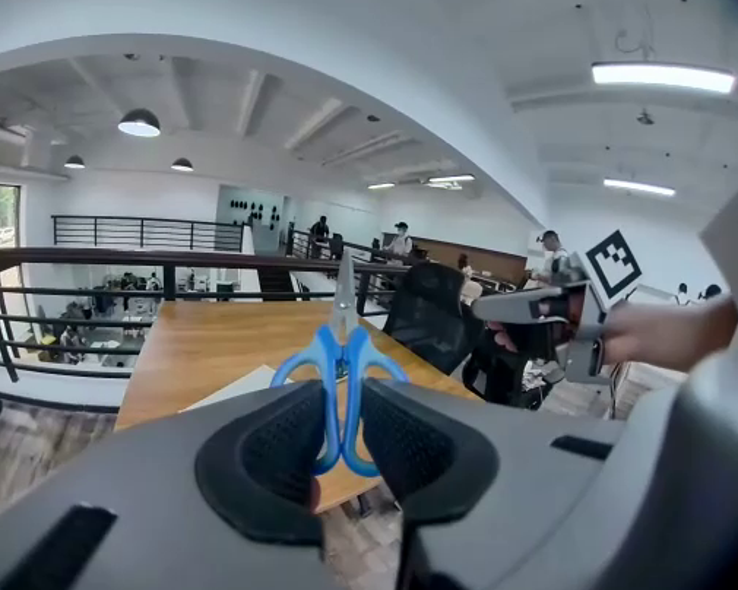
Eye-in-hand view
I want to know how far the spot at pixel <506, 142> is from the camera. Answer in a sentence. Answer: The range from the camera to the spot at pixel <506, 142> is 2.51 m.
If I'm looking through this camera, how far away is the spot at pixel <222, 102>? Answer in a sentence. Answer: The z-distance from the camera to the spot at pixel <222, 102> is 2.77 m.
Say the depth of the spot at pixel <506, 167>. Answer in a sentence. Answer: Measured from the camera, the spot at pixel <506, 167> is 2.61 m away.
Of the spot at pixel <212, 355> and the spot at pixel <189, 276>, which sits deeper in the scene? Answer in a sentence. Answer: Between the spot at pixel <212, 355> and the spot at pixel <189, 276>, the more distant from the lens is the spot at pixel <189, 276>.
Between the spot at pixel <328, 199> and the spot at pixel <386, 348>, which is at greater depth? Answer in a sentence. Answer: Of the spot at pixel <328, 199> and the spot at pixel <386, 348>, the more distant from the viewpoint is the spot at pixel <328, 199>.
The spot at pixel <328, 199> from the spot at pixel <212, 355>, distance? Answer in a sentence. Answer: The spot at pixel <328, 199> and the spot at pixel <212, 355> are 6.35 m apart.
